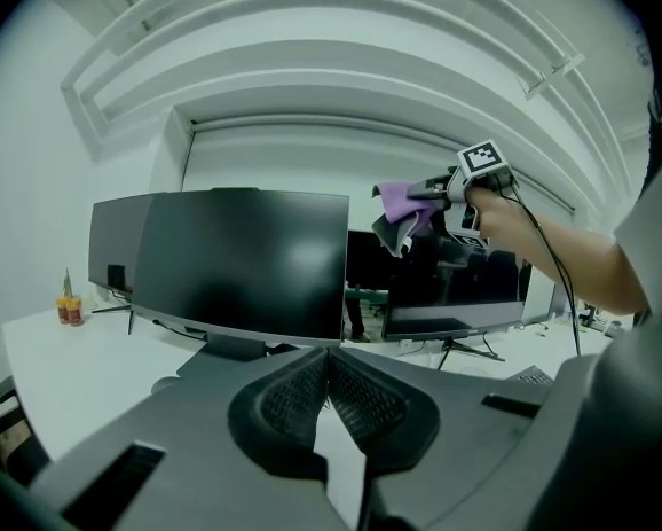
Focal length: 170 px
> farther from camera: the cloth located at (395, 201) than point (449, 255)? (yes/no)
No.
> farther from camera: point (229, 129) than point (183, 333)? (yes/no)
Yes.
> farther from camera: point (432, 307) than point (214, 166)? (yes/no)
No.
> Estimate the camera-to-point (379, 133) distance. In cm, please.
80.4
